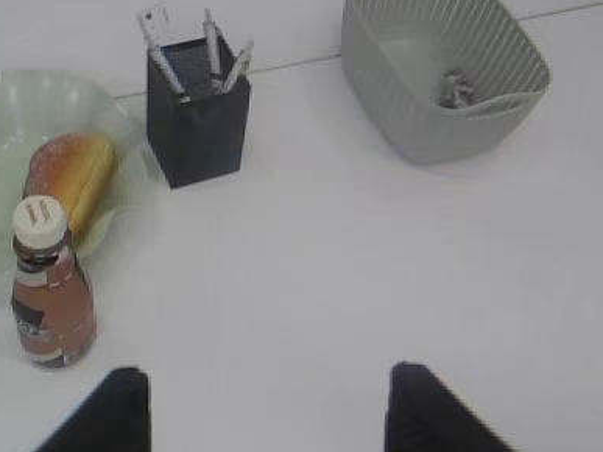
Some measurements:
**Question:** Must the jaws be moved left so they line up with the bottle @ 52,292?
**Answer:** Yes

**Question:** How far forward must the end effector still travel before its fingertips come level with the bottle @ 52,292 (metres)?
**Answer:** 0.364

